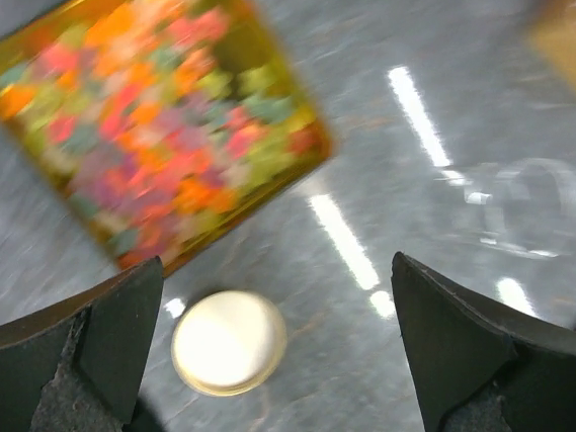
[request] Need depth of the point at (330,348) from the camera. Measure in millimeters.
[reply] ~348 mm
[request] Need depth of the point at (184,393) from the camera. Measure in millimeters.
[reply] ~316 mm
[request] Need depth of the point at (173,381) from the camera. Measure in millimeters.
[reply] ~313 mm
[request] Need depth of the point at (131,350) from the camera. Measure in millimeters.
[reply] ~115 mm
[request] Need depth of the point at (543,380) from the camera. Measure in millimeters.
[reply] ~64 mm
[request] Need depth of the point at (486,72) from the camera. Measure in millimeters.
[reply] ~369 mm
